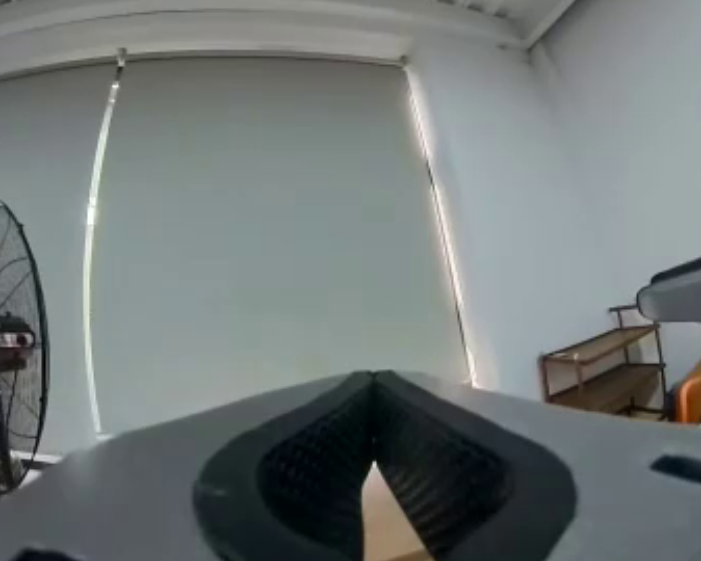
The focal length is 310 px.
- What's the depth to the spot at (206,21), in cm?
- 123.3 cm from the camera.
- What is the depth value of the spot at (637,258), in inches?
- Maybe 56.9 in.
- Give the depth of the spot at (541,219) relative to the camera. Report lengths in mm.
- Somewhere near 1570 mm.
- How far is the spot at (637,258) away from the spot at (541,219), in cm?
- Straight line: 65.9 cm.
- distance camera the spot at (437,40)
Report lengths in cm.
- Looks like 156.3 cm.
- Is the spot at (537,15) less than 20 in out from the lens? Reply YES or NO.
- NO.
